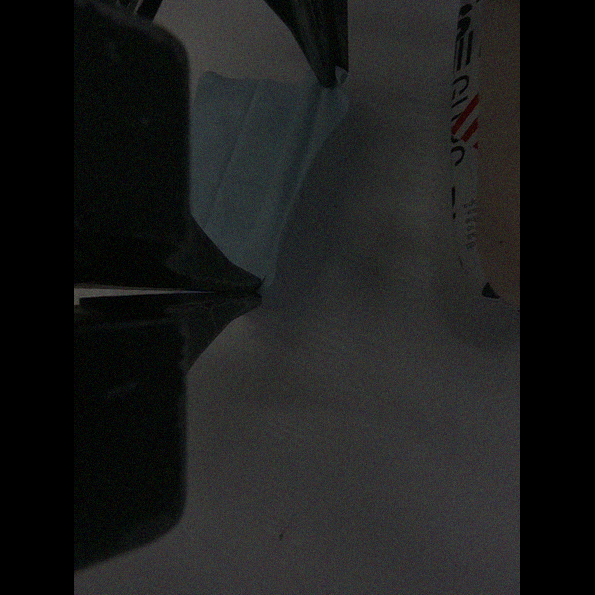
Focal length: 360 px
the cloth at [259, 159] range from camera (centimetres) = 20
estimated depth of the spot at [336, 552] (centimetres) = 16
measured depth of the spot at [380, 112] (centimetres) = 19
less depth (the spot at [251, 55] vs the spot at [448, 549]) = spot at [448, 549]
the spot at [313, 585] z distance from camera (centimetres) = 15
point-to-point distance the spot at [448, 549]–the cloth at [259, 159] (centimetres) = 21
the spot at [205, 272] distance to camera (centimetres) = 9
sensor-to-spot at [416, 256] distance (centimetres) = 17
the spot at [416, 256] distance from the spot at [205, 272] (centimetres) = 12
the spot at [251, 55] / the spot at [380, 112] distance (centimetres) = 9
